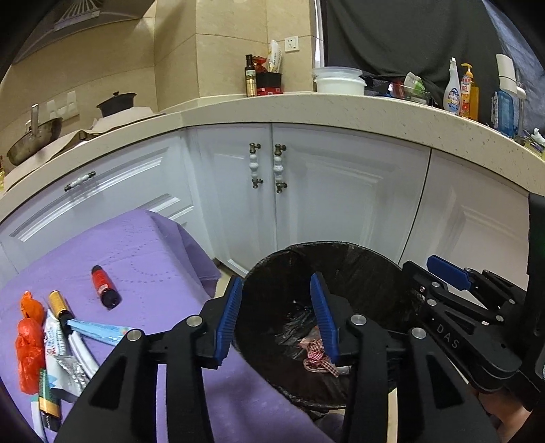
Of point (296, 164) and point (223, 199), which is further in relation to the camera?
point (223, 199)

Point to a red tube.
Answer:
(104, 286)

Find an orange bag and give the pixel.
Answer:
[29,341]

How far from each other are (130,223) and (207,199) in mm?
482

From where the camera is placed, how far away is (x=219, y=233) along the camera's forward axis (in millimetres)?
850

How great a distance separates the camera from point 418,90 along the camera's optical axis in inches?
21.10

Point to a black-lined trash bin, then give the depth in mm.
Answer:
[358, 262], 343 mm

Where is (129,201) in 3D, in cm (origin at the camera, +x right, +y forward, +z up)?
(-49.4, 58.0, 9.6)

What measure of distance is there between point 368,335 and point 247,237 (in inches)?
26.59

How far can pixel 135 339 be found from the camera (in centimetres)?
6.0

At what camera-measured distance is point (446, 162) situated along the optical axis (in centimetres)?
24.7

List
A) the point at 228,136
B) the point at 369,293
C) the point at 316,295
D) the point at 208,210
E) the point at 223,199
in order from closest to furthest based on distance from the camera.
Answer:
the point at 316,295 → the point at 369,293 → the point at 228,136 → the point at 223,199 → the point at 208,210

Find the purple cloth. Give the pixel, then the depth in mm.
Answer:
(136, 259), 230 mm

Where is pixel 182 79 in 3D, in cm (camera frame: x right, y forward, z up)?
(-42.3, 70.3, 68.0)

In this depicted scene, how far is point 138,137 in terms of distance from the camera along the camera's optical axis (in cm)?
51.4

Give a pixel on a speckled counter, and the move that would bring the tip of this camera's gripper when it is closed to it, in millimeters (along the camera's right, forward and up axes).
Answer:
(375, 112), offset (157, 136, 219)

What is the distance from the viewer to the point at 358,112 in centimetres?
28.4

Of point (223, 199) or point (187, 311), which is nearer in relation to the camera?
point (187, 311)

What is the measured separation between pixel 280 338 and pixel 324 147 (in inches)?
15.10

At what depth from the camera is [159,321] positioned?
15.8 centimetres

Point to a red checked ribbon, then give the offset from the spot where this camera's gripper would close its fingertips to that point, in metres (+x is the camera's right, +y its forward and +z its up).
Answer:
(315, 358), offset (0.068, 0.171, -0.183)

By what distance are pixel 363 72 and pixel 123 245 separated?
3.215ft

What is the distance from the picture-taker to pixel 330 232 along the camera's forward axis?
0.48 m
